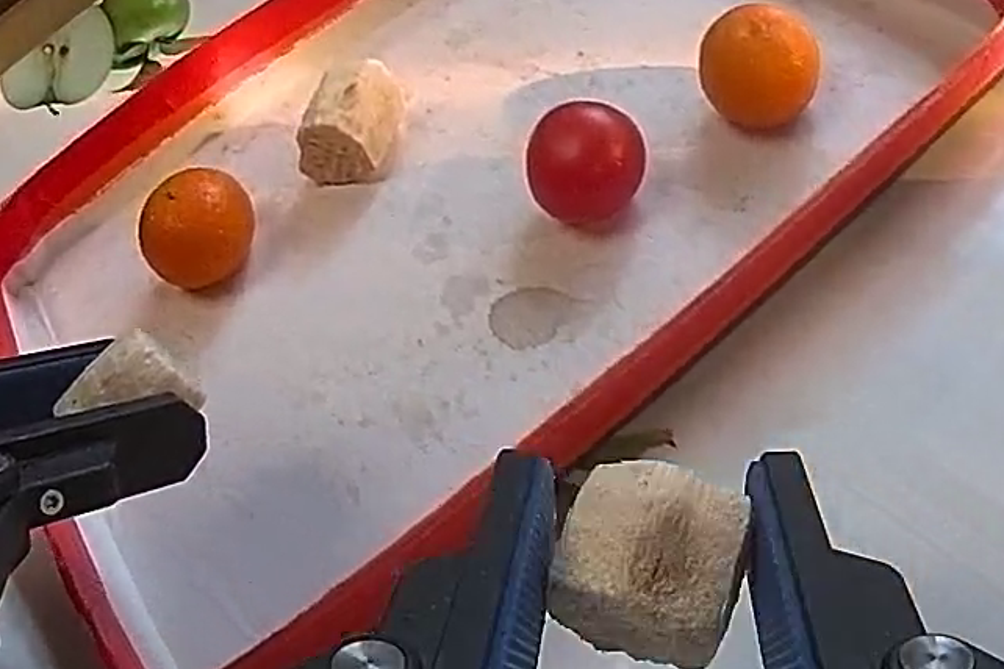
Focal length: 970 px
(1) Suppose you skip the tomato at pixel (585, 147) except when it is nearer the camera than the beige chunk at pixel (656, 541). Do you skip the tomato at pixel (585, 147)?
Solution: Yes.
(2) If the camera pans right, will the beige chunk drift toward the middle of the frame?
Solution: Yes.
(3) If the beige chunk were moved to exactly where the tomato at pixel (585, 147) is, would it look smaller in the photo?
Solution: Yes.
(4) Using top-left origin pixel coordinates, which of the tomato at pixel (585, 147) or the beige chunk has the maximum vertical coordinate?
Solution: The beige chunk.
(5) If y grows downward from the top of the photo, does the beige chunk have a bigger y than the tomato at pixel (585, 147)?
Solution: Yes.
